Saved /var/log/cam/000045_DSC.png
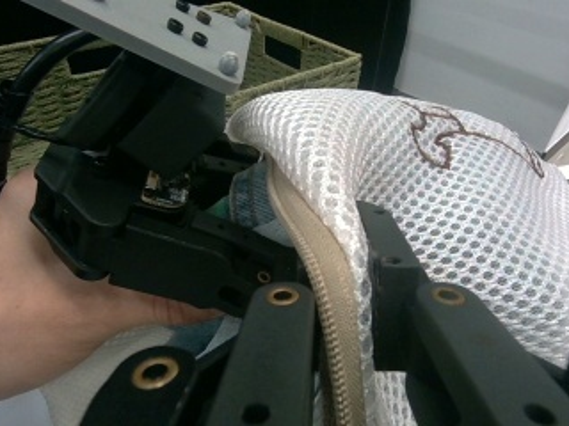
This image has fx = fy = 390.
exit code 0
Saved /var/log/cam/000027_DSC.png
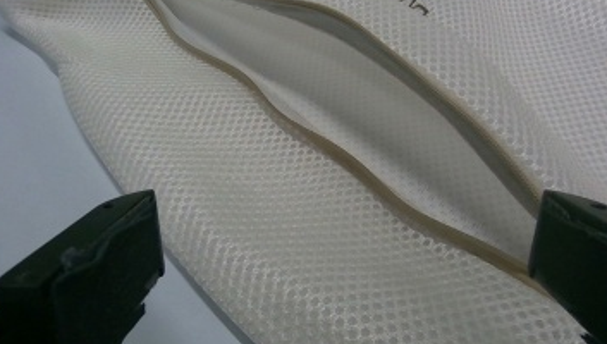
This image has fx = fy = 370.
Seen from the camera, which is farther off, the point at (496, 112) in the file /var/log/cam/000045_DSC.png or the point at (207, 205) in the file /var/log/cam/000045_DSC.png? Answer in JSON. {"answer": "point at (496, 112) in the file /var/log/cam/000045_DSC.png"}
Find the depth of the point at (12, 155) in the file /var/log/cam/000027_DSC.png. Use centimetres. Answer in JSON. {"answer_cm": 19.2}
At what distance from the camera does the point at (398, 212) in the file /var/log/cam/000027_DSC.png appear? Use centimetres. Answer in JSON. {"answer_cm": 15.1}
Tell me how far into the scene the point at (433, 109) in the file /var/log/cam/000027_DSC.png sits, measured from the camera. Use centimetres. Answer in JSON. {"answer_cm": 15.1}
